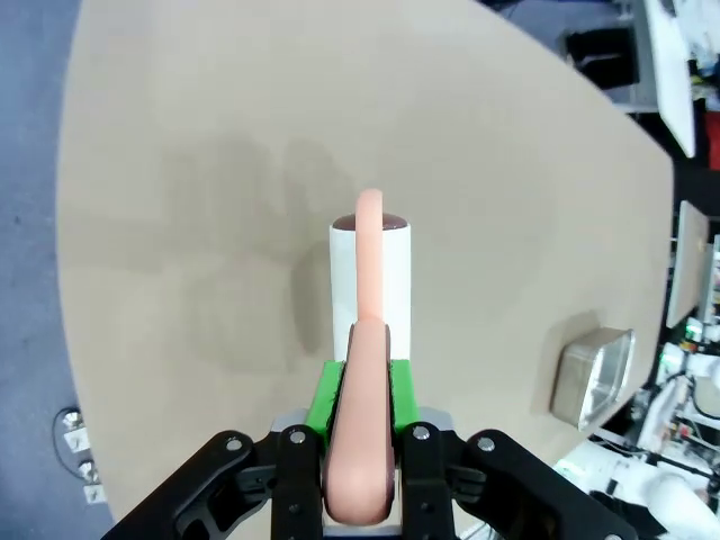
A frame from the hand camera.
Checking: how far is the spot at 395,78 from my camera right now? 27.2 cm
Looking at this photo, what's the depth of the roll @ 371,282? 17.8 cm
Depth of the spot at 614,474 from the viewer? 78.8 cm
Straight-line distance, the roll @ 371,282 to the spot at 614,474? 100.2 cm
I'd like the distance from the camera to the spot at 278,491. 8.4 cm
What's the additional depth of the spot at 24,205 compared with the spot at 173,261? 51.6 cm
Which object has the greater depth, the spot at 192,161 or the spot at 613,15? the spot at 613,15
